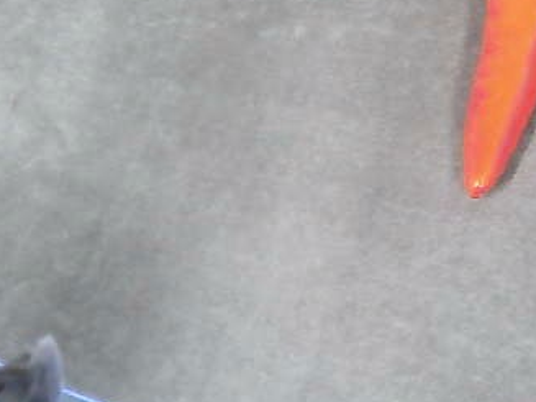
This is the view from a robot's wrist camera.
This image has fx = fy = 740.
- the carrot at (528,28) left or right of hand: right
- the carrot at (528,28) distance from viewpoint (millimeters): 323
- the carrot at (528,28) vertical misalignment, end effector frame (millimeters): up 34
